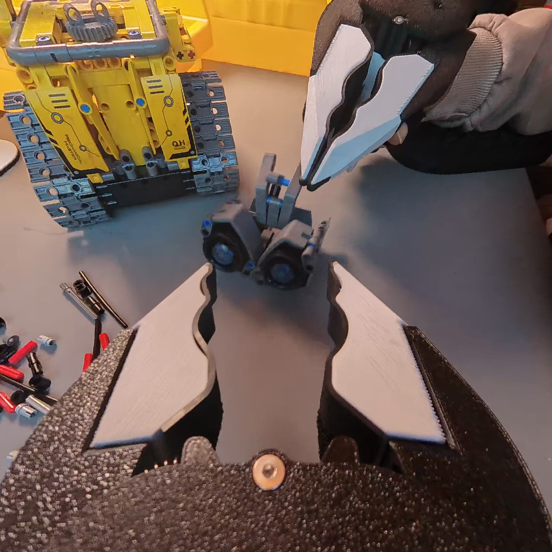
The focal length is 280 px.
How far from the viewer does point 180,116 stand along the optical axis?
20.0 cm

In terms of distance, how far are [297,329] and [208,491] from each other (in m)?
0.151

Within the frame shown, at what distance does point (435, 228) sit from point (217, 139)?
0.668 feet

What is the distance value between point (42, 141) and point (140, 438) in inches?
9.55

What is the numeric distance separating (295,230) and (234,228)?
0.039m

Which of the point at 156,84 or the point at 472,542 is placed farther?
the point at 156,84

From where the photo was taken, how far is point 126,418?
0.063 m

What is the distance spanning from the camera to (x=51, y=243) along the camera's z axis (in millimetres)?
234

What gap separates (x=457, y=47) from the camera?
178mm

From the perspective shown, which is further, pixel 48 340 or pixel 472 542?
pixel 48 340

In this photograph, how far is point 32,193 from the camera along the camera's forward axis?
0.877 feet

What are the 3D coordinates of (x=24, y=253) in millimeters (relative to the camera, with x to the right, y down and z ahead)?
(-201, -16, 227)

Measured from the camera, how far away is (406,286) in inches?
8.58

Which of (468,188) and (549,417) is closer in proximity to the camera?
(549,417)

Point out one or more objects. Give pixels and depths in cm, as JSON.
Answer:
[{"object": "yellow tracked brick vehicle", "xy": [117, 117], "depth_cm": 20.4}, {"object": "small grey brick-built assembly", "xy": [261, 243], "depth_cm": 19.4}, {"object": "grey table", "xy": [431, 268], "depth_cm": 22.8}]

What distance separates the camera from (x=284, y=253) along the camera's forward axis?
17.6cm

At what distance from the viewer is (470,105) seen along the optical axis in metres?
0.258

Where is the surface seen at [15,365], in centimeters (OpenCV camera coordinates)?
(-16.6, 5.8, 17.6)
